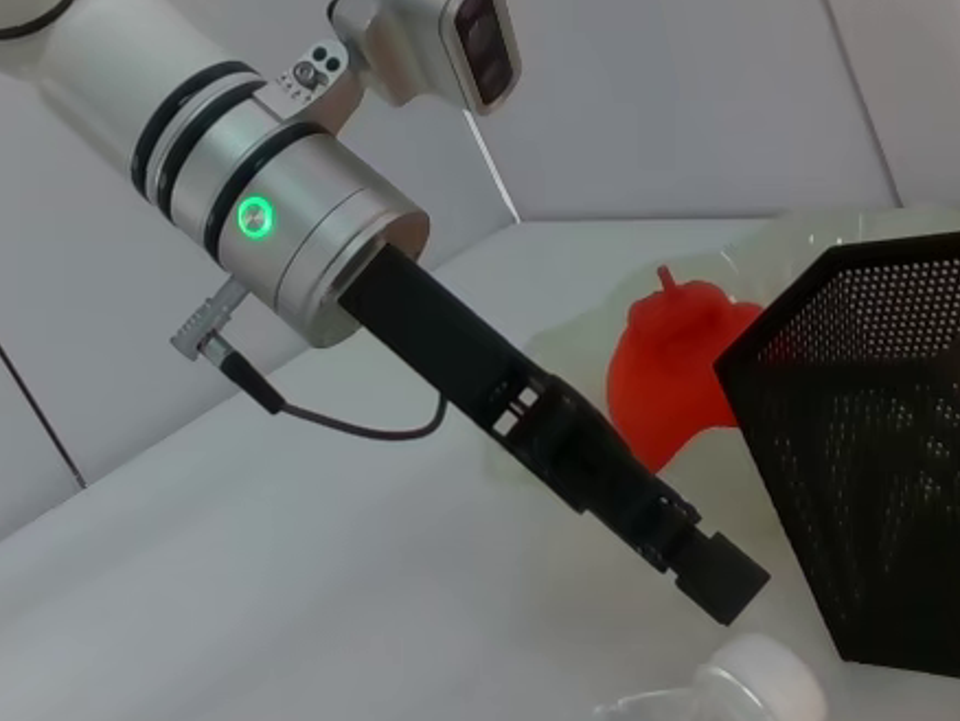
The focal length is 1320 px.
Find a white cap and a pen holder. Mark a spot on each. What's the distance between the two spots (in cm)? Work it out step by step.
White cap: pixel (755, 662), depth ~ 36.6 cm
Pen holder: pixel (897, 391), depth ~ 35.1 cm
Difference in the image plane ~ 8.2 cm
Depth difference = 36.6 - 35.1 = 1.5 cm
Distance = sqrt(difference in the image plane**2 + depth difference**2) = sqrt(8.2**2 + 1.5**2) = 8.3 cm
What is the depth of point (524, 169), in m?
1.024
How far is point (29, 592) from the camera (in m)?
0.798
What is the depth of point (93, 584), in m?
0.767
